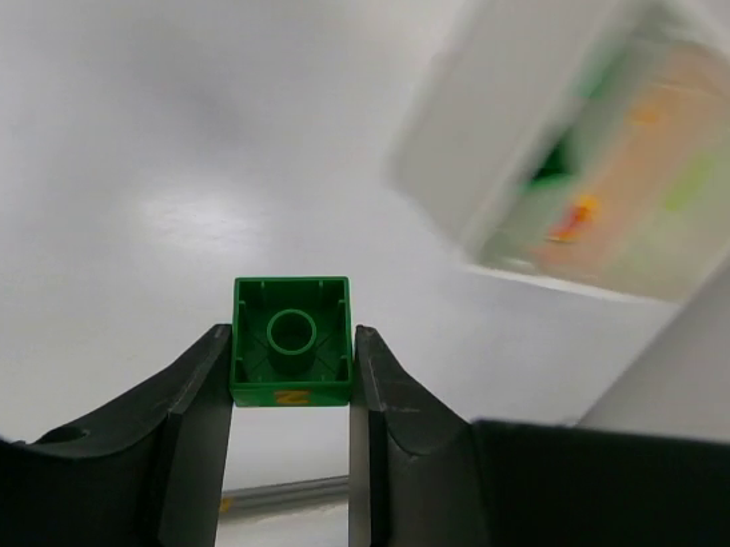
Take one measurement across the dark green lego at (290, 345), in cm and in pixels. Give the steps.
Actual size ≈ 3.4 cm
Edges: (290, 278), (290, 404)
Apparent size = 404 - 278 = 126 px
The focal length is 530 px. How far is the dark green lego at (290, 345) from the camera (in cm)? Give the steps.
Distance from the camera = focal length × actual size / apparent size = 530 × 3.4 / 126 = 14.3 cm
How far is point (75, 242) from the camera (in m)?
0.263
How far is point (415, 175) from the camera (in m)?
0.296
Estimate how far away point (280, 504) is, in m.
0.521
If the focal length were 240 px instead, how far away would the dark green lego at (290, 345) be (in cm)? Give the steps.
Distance from the camera = focal length × actual size / apparent size = 240 × 3.4 / 126 = 6.5 cm
